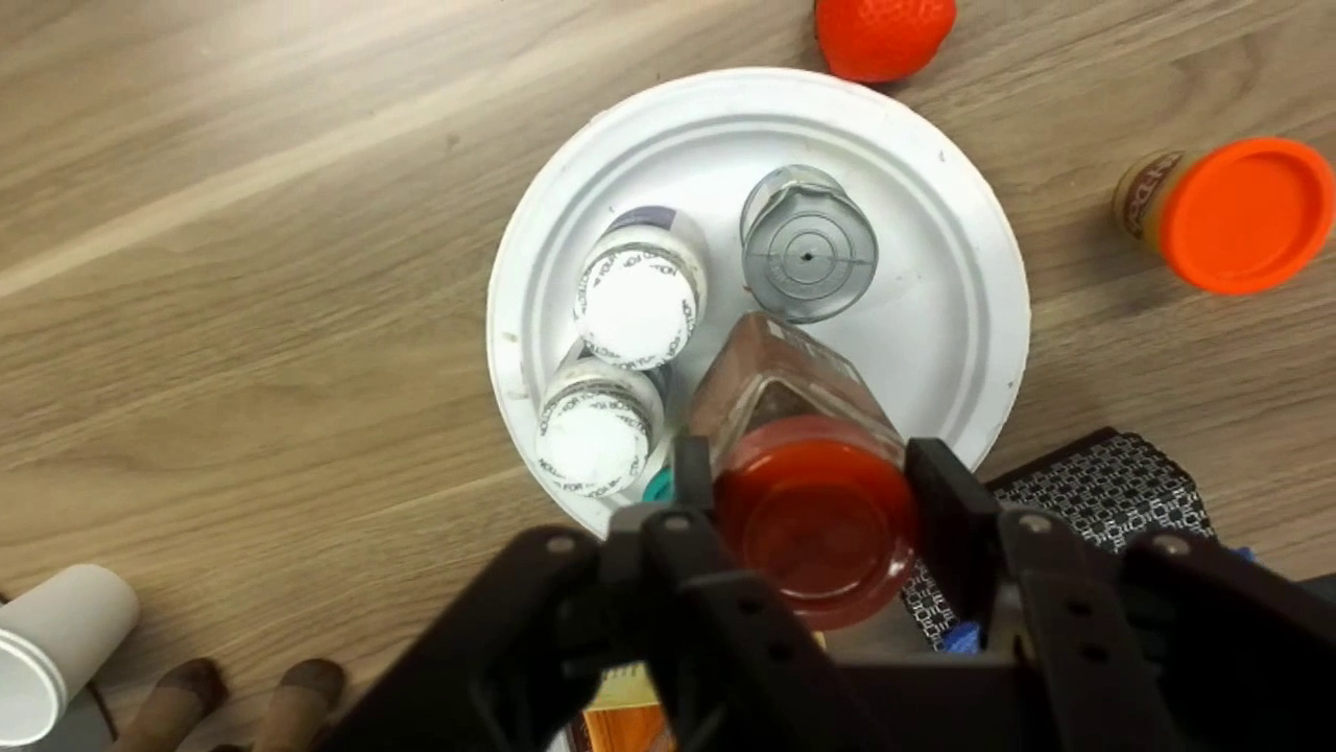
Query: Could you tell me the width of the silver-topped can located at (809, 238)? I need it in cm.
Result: 4.3cm.
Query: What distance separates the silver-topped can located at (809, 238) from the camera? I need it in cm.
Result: 25.2cm.
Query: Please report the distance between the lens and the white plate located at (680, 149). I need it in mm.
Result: 297mm.
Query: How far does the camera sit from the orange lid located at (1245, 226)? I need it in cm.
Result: 25.4cm.
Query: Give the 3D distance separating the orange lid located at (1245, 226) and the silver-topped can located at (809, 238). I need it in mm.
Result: 145mm.
